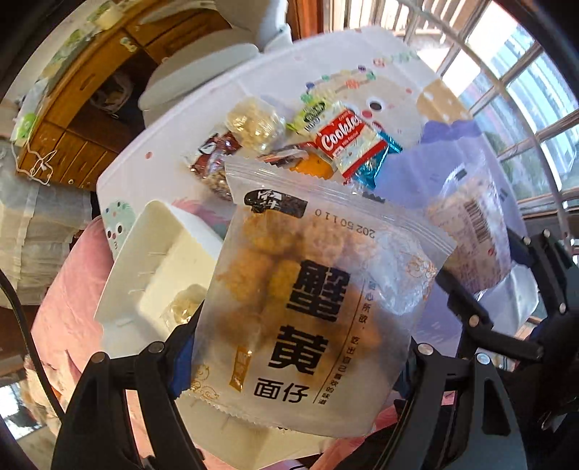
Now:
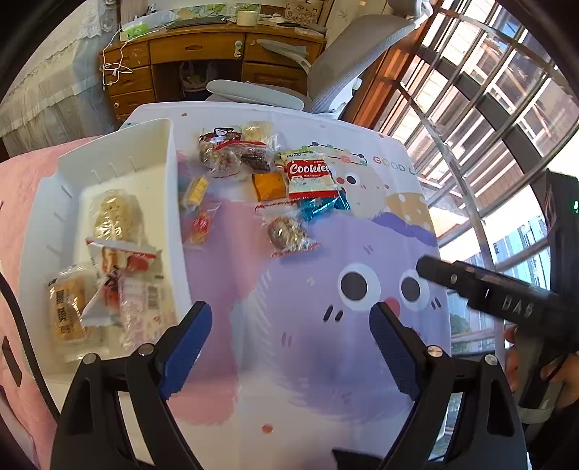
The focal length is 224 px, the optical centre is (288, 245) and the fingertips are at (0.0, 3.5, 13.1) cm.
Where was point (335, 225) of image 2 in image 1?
[396, 172]
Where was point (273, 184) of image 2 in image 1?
[318, 170]
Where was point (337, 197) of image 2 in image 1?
[386, 146]
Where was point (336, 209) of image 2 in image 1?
[388, 154]
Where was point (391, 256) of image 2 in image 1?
[454, 172]
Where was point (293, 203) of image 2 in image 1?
[350, 179]
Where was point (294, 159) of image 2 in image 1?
[318, 130]
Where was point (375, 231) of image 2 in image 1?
[430, 154]
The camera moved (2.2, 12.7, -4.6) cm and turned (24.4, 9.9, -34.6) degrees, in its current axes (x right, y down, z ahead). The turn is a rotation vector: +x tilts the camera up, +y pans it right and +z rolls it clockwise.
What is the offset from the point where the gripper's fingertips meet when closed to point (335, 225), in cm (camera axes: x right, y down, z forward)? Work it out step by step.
In image 1: (396, 172)
Lens distortion: large, but it mostly cancels out here
Without the rotation = (396, 172) rotated by (-24.4, -9.9, 34.6) degrees = (347, 325)
Disparity in y = 325 − 225 = 100 px
Pixels from centre = 325 − 245 = 80 px
Depth = (focal length × move down − pixels from centre × move ahead) / disparity = (224 × 12.7 − 80 × (-4.6)) / 100 = (2844.8 − (-368)) / 100 = 3212.8 / 100 = 32.1 cm
Right of the camera = (x − centre x) × depth / focal length = (335 − 288) × 32.1 / 224 = 6.7 cm
Down from the camera = (y − centre y) × depth / focal length = (225 − 245) × 32.1 / 224 = -2.9 cm
From the fingertips = (right, down, depth) − fingertips = (6.7, -2.9, 32.1) − (0.0, 3.5, 13.1) = (6.7, -6.4, 19.0) cm
Would the fingertips close on that exact spot? no
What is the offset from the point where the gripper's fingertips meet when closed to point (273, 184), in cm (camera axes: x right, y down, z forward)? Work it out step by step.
In image 1: (318, 170)
Lens distortion: small
Without the rotation = (318, 170) rotated by (-24.4, -9.9, 34.6) degrees = (288, 281)
Disparity in y = 281 − 184 = 97 px
Pixels from centre = 281 − 245 = 36 px
Depth = (focal length × move down − pixels from centre × move ahead) / disparity = (224 × 12.7 − 36 × (-4.6)) / 97 = (2844.8 − (-165.6)) / 97 = 3010.4 / 97 = 31.0 cm
Right of the camera ≈ -2.1 cm
Down from the camera ≈ -8.6 cm
From the fingertips = (right, down, depth) − fingertips = (-2.1, -8.6, 31.0) − (0.0, 3.5, 13.1) = (-2.1, -12.1, 17.9) cm
Would the fingertips close on that exact spot? no
